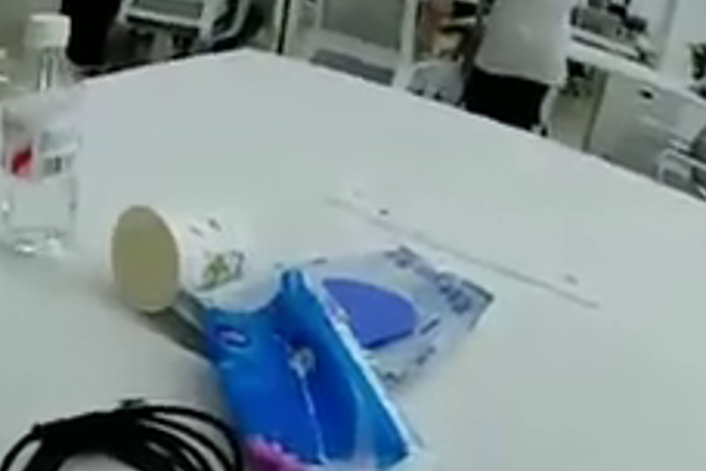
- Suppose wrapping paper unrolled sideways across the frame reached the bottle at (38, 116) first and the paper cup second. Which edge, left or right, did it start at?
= left
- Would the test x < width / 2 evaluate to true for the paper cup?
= yes
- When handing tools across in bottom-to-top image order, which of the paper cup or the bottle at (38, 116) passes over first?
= the paper cup
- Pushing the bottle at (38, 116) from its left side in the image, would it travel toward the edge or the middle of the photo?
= the middle
